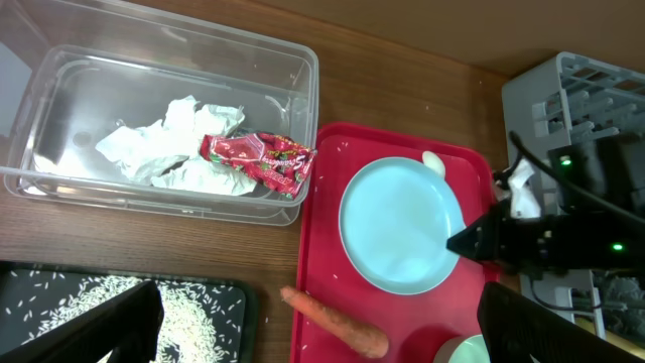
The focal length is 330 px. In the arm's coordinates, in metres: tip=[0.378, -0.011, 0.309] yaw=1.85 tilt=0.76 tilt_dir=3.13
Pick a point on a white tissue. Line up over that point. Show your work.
White tissue: pixel (205, 176)
Going straight down, the gripper lands at: (251, 278)
Offset right in the picture ≈ -0.061 m
Offset up in the picture ≈ 0.114 m
Picture right, in the arm's axes = (cos(yaw), sin(yaw)) = (cos(1.85), sin(1.85)) = (-0.276, 0.961)
Picture up, in the arm's axes = (-sin(yaw), cos(yaw)) = (-0.961, -0.276)
Move = offset right * picture right + offset up * picture up = -0.061 * (-0.276, 0.961) + 0.114 * (-0.961, -0.276) = (-0.093, -0.090) m
New position = tip + move = (0.378, -0.011) + (-0.093, -0.090) = (0.285, -0.101) m
Length of the move = sqrt((-0.093)^2 + (-0.090)^2) = 0.129 m
Lined up before moving (within 0.02 m)? 0.129 >= 0.02, so no
